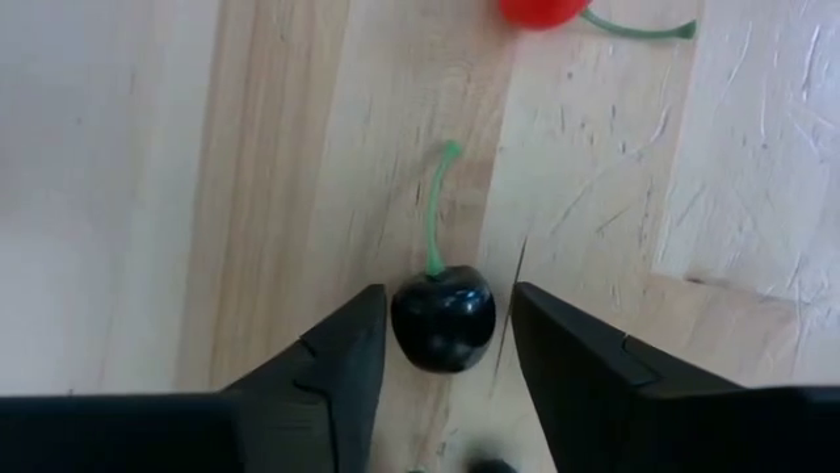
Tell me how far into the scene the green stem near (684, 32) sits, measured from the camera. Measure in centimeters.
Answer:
~11.0 centimeters
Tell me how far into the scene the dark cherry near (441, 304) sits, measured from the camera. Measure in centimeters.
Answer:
~9.4 centimeters
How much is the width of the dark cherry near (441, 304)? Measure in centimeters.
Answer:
~2.3 centimeters
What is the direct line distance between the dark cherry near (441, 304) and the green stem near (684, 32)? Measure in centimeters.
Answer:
~9.5 centimeters
